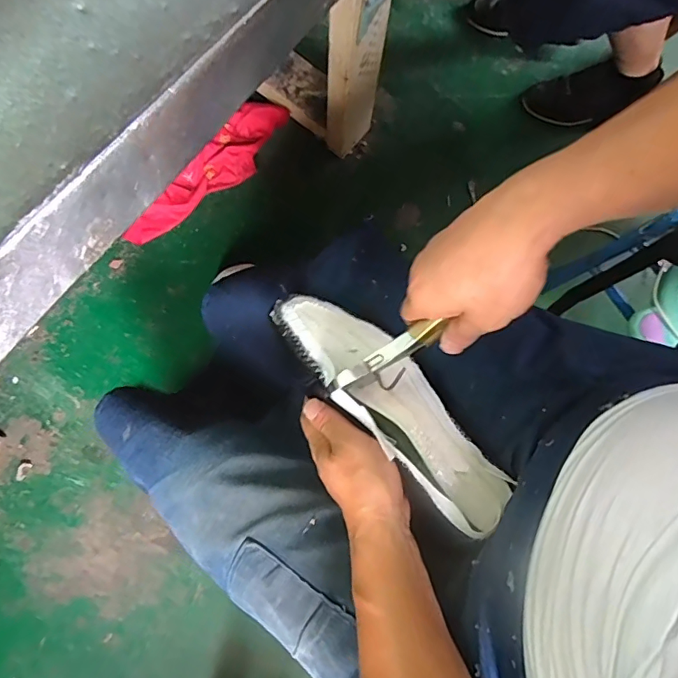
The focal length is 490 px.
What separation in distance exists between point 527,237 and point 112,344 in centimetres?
91.1

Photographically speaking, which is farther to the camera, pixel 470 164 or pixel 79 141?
pixel 470 164

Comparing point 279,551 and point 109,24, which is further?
point 279,551

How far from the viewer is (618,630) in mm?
251

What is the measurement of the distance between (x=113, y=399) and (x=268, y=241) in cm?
57.8

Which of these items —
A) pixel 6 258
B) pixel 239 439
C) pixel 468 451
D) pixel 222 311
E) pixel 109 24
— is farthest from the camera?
pixel 222 311

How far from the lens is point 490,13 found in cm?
112.4

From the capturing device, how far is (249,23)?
0.340 meters

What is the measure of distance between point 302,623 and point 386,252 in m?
0.773

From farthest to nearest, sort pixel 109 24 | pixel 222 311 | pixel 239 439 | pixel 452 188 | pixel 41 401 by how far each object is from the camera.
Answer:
pixel 452 188
pixel 41 401
pixel 222 311
pixel 239 439
pixel 109 24

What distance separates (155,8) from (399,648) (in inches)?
18.07

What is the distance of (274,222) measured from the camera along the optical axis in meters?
1.025

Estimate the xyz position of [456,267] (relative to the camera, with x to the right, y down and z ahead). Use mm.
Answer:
(71, -43, 295)

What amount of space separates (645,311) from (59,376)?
102.8cm

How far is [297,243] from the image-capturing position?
103.1 centimetres

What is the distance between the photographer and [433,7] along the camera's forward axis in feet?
3.762

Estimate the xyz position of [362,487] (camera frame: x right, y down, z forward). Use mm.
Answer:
(17, 110, 365)

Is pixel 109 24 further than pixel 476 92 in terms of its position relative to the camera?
No

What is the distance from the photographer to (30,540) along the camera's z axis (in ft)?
2.995

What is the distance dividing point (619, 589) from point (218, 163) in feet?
3.295

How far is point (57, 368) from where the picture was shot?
97.9cm

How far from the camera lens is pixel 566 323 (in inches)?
18.06

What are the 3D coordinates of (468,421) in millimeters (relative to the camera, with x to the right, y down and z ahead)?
(114, 73, 432)
